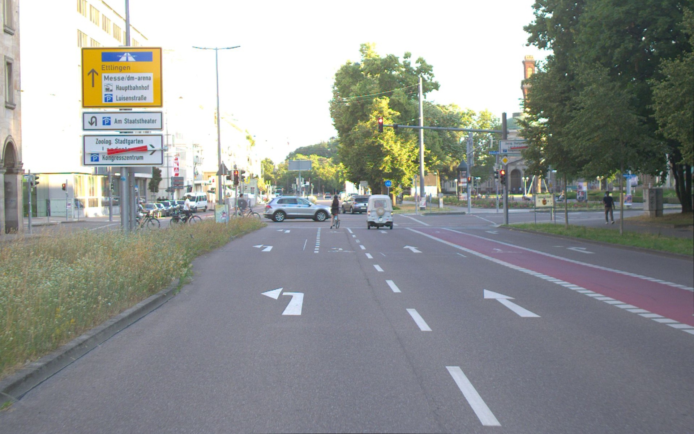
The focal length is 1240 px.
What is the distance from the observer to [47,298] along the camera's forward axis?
38.9 ft

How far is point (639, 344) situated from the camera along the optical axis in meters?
13.0

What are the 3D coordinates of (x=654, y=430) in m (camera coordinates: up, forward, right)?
(-1.42, 8.12, 2.03)

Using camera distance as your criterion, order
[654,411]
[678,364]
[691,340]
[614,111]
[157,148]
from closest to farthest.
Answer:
1. [654,411]
2. [678,364]
3. [691,340]
4. [157,148]
5. [614,111]

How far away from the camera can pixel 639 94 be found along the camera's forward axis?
1800 inches

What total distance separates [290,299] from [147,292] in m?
2.33

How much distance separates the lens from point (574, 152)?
2157 inches

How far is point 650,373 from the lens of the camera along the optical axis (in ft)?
35.7

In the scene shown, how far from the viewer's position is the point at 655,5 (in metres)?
44.8

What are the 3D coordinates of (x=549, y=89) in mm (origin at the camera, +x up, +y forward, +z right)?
(5563, 56441, 9339)

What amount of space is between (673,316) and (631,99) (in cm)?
2999

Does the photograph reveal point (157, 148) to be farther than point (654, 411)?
Yes

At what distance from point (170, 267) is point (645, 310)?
6.81 meters

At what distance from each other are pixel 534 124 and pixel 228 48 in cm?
1487

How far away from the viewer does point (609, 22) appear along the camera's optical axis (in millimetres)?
47067

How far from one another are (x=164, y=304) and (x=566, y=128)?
4089 cm

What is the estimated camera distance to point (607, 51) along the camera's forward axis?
46.8 m

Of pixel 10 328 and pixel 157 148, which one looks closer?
pixel 10 328

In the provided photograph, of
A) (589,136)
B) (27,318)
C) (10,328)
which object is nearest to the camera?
(10,328)

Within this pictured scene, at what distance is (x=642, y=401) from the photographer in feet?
30.5

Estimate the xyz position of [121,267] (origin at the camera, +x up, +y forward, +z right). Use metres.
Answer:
(-0.75, 17.21, -3.10)

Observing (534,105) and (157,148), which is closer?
(157,148)

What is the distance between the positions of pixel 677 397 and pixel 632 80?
46.6 meters
